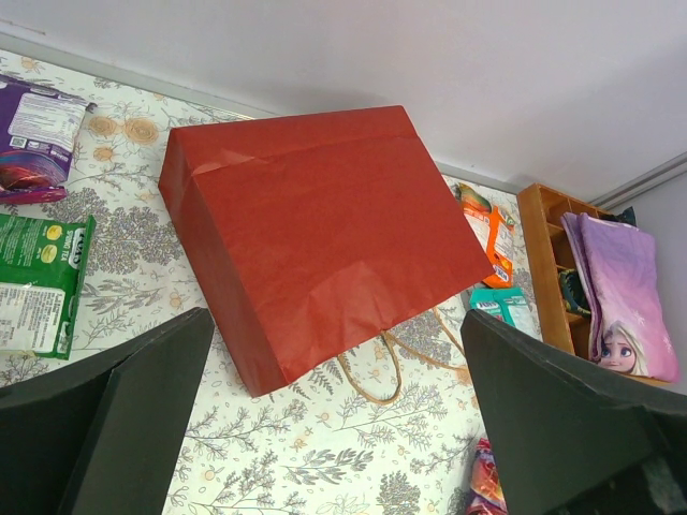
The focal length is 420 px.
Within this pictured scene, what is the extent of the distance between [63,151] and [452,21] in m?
0.464

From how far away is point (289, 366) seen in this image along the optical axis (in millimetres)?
363

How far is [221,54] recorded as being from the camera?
525 mm

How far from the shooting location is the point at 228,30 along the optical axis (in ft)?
1.624

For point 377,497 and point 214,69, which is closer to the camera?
point 377,497

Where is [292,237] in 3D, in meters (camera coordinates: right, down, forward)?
(-0.052, -0.025, 0.402)

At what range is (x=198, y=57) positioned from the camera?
528 mm

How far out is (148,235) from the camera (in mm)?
463

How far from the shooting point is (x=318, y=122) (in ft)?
1.557

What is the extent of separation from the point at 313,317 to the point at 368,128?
257 millimetres

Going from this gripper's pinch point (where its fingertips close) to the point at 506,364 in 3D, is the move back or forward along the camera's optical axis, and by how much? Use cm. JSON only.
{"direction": "back", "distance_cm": 3.7}

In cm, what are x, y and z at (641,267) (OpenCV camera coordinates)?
(54.5, 0.8, 76.2)

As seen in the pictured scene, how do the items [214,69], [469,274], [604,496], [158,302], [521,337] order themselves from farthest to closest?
[214,69]
[469,274]
[158,302]
[521,337]
[604,496]

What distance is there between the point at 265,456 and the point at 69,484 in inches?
15.51

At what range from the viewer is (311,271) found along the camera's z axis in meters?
0.398

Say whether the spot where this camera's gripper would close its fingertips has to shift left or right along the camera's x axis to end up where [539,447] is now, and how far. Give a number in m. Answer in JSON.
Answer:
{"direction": "right", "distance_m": 0.047}

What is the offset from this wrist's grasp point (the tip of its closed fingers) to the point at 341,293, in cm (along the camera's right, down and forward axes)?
(0.0, 1.0, 25.5)

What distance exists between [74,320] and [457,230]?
1.385 ft

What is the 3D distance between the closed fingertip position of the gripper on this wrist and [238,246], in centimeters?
25.0

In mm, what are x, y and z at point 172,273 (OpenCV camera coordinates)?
(-192, 10, 459)

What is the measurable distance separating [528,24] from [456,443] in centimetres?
53.9

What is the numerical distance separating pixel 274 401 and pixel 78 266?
0.239 metres

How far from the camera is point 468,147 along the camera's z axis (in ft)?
2.412

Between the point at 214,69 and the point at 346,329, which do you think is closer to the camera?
the point at 346,329

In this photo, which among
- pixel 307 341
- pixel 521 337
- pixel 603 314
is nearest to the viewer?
pixel 521 337

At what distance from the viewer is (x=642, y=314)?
0.703 meters

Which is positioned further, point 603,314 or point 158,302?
point 603,314
